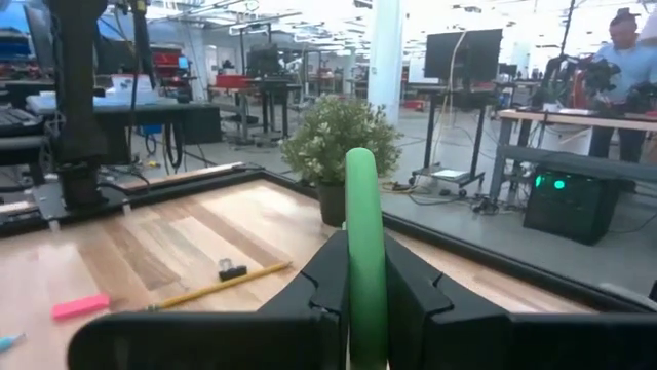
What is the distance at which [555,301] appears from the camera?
39.6 centimetres

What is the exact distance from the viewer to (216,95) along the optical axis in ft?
16.810

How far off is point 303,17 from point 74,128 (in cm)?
490.8

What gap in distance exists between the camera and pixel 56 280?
1.367ft

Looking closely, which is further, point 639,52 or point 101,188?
point 639,52

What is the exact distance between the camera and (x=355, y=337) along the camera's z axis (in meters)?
0.079

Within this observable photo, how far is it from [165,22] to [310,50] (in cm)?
202.5

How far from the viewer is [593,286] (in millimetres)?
397

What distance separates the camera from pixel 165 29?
14.981 feet

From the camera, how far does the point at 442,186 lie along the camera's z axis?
11.205ft

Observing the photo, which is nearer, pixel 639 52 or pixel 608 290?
pixel 608 290

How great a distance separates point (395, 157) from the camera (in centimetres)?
55.1

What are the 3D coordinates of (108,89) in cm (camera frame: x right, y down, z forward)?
(-71.4, -31.4, 106.6)

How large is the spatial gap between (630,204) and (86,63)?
13.106 ft

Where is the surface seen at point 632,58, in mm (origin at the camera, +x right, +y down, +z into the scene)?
(2295, -978, 2507)

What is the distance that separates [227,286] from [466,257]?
337 millimetres

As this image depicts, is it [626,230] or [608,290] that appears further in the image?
[626,230]

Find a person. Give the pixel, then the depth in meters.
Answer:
(621, 46), 2.620 meters
